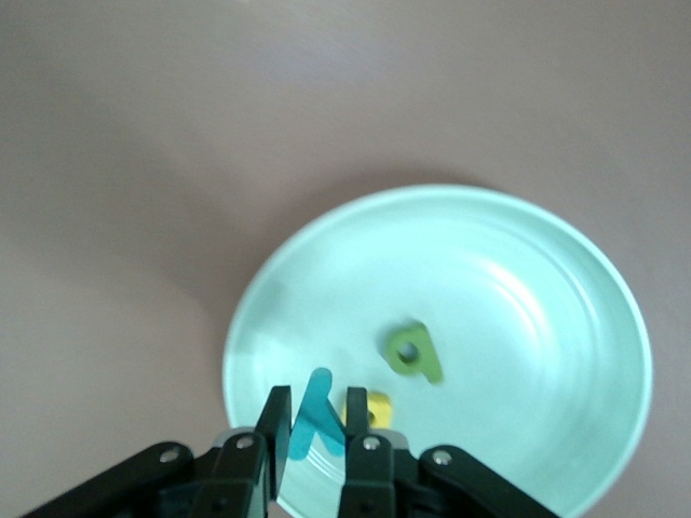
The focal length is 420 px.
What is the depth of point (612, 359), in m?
0.198
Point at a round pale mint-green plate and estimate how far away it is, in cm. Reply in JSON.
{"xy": [531, 317], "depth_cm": 20.6}
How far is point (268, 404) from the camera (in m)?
0.143
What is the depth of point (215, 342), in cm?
22.4
